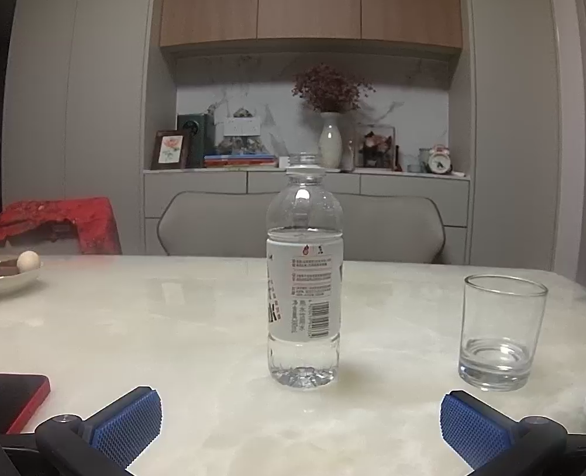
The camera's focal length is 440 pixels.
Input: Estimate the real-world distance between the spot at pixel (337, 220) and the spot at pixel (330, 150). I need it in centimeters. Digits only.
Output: 148.9
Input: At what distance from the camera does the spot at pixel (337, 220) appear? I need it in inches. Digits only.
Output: 13.0
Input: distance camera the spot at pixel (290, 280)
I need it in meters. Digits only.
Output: 0.323
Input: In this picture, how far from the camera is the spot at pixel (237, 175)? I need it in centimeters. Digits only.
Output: 165.6
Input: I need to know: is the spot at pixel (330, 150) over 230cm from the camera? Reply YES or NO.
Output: NO
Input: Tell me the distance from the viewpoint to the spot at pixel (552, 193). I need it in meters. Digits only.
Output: 1.547
